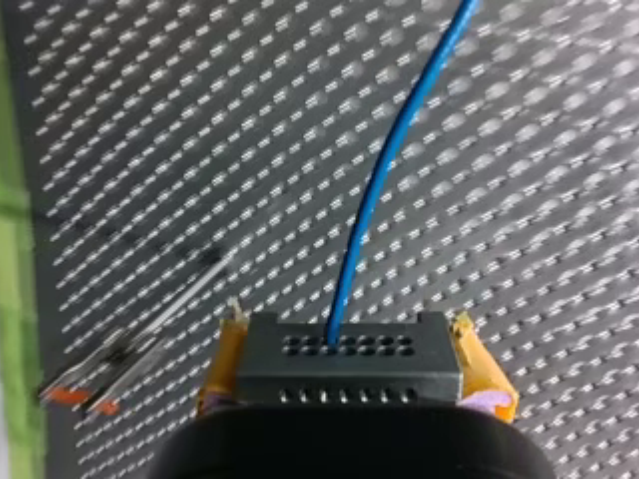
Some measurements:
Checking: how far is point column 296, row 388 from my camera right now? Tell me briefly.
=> Somewhere near 10.8 cm.
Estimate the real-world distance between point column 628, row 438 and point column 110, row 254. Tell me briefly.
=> ~37.3 cm
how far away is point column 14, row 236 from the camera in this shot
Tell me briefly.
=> It's 46.2 cm away.
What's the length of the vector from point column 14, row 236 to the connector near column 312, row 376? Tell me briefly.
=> I get 42.2 cm.
